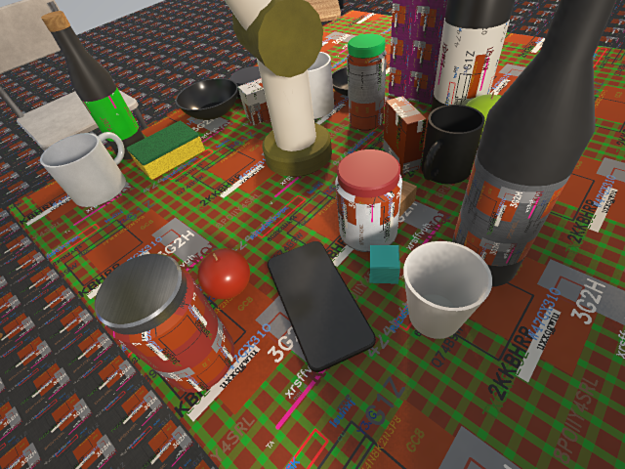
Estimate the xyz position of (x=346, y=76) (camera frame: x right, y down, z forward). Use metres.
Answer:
(0.071, -0.331, 0.739)

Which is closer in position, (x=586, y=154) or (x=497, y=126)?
(x=497, y=126)

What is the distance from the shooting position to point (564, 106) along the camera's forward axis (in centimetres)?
24.4

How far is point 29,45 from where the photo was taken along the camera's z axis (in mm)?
1552

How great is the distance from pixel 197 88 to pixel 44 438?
1208 mm

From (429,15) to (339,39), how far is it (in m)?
0.40

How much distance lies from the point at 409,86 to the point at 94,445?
1346 millimetres

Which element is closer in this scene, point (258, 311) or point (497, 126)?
point (497, 126)

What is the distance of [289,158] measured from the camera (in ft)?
1.77

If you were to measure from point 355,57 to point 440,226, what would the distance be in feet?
0.94

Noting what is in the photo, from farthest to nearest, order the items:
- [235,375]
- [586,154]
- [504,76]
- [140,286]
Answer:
[504,76] → [586,154] → [235,375] → [140,286]

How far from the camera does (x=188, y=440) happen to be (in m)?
1.08

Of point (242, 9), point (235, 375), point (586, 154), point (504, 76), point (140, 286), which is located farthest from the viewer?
point (504, 76)

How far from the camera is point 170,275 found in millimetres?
276

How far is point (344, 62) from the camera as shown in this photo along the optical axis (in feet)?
2.67

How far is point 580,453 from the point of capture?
28.8 centimetres

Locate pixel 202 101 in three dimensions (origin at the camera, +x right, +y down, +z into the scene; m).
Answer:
(-0.233, -0.283, 0.748)

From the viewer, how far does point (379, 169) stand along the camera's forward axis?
38.2 centimetres

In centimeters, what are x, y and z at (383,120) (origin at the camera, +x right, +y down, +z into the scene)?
(12.5, -20.2, 62.3)

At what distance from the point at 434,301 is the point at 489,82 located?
1.228ft

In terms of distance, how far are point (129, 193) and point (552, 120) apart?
58.1 cm

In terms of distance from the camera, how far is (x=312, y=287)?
41.3cm
